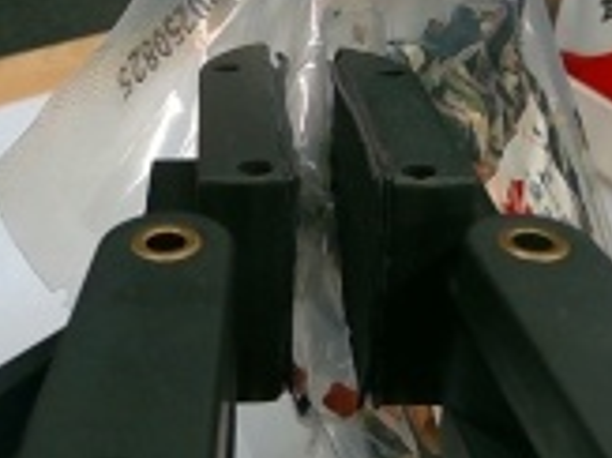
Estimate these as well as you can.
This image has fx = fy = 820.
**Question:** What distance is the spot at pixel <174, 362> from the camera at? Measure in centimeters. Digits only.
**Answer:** 6.2

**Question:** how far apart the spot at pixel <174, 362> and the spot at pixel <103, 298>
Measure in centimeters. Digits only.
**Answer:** 1.0

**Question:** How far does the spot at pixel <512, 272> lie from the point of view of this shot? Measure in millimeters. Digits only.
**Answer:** 75

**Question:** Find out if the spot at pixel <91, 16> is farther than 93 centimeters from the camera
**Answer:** Yep.

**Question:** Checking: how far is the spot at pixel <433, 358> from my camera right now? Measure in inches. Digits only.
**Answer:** 3.6

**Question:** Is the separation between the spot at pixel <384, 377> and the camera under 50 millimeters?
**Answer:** Nope.

